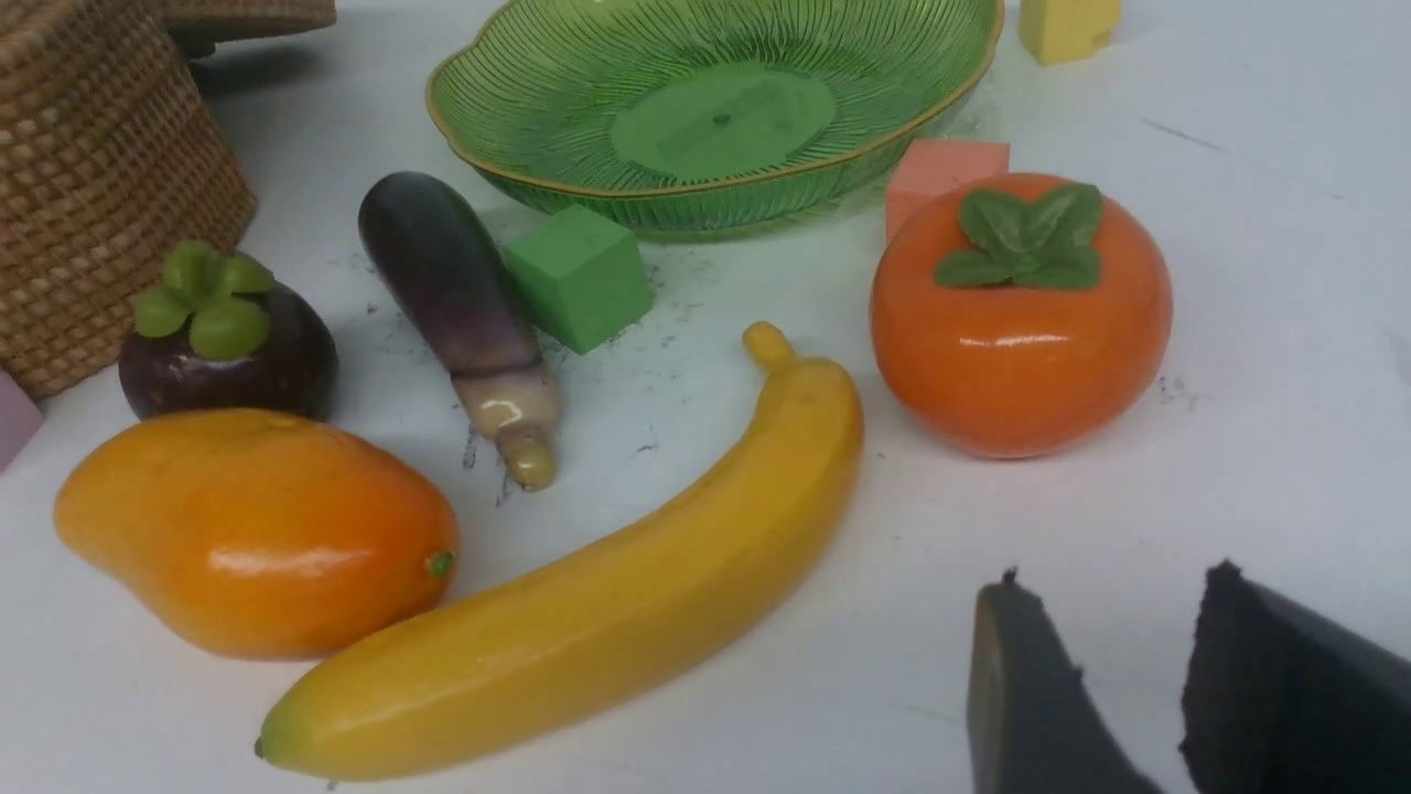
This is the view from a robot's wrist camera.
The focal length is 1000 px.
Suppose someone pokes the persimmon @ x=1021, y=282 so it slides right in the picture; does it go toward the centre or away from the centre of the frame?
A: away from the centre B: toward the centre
A
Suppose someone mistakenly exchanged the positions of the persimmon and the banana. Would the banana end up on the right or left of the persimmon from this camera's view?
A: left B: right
B
